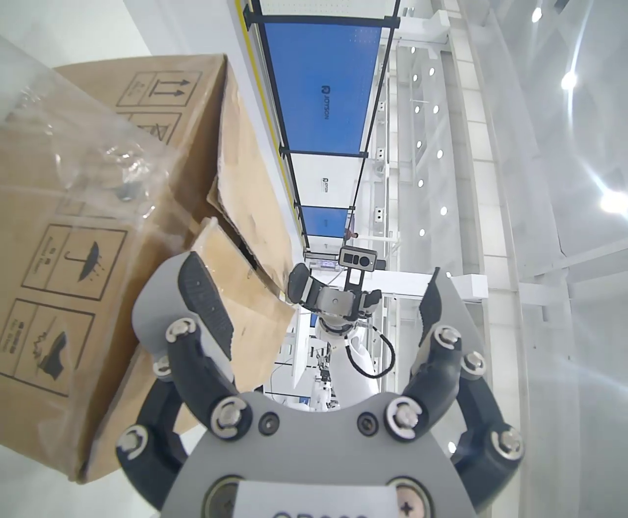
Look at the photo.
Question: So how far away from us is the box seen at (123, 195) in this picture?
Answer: 0.11 m

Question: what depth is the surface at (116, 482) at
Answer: 0.28 m

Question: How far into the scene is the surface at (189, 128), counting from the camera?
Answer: 0.13 m

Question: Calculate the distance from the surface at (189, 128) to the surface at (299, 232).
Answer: 5.43 m

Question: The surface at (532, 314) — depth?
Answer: 6.14 m

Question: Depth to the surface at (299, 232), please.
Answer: 5.52 m

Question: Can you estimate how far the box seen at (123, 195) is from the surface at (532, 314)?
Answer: 8.58 m

